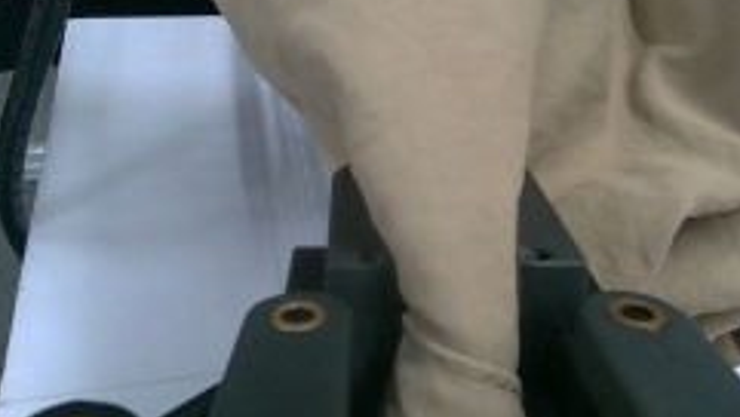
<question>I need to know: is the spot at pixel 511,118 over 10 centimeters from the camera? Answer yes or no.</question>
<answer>no</answer>
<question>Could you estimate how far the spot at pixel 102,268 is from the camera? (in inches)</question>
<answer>Its depth is about 11.3 inches.</answer>
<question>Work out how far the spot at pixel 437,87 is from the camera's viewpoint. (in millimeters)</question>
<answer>Roughly 81 millimeters.</answer>
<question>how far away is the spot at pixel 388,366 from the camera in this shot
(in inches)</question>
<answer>It's roughly 3.3 inches from the lens.</answer>
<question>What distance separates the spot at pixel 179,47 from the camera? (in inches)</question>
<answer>The camera is 15.5 inches from the spot at pixel 179,47.</answer>
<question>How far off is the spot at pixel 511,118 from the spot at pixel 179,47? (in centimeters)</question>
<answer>I get 34.9 centimeters.</answer>
